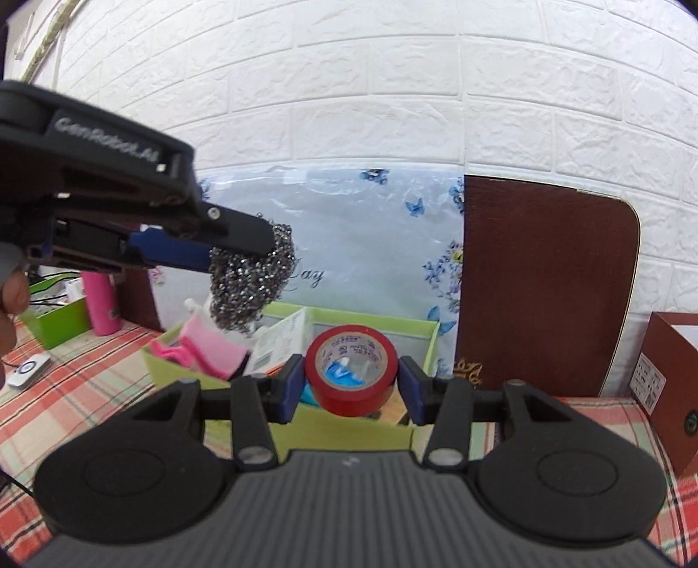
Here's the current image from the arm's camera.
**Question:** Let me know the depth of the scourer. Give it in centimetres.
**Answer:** 15.3 cm

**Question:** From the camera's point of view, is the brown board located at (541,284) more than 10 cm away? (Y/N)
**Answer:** Y

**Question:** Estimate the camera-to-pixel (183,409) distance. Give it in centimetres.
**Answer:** 7.0 cm

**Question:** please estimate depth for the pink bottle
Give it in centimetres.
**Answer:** 48.5 cm

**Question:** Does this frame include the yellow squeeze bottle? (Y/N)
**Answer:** N

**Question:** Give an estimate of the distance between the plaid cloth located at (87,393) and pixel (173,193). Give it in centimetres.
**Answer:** 43.2 cm

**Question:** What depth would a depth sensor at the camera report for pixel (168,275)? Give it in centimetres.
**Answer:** 46.4 cm

